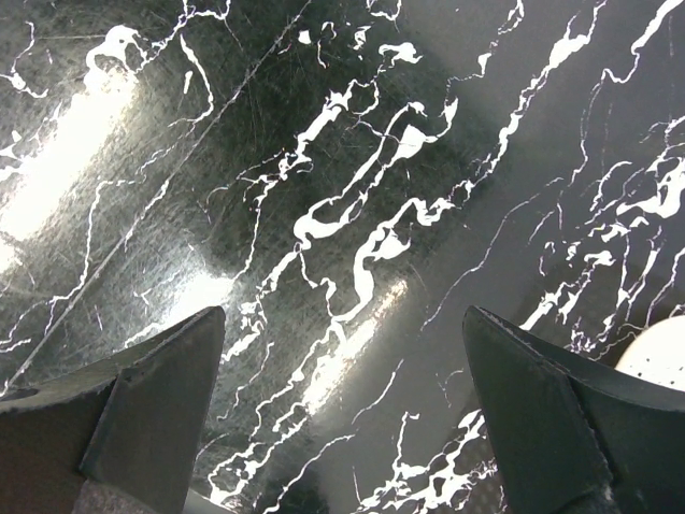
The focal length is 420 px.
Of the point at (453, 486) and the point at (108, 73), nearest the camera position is the point at (108, 73).
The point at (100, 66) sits 20.8 cm from the camera.
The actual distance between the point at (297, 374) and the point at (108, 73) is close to 19.4 cm.
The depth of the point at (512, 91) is 24.8 cm.
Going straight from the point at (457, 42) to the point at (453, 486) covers 29.6 cm.
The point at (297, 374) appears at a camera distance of 26.1 cm.
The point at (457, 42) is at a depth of 23.6 cm.
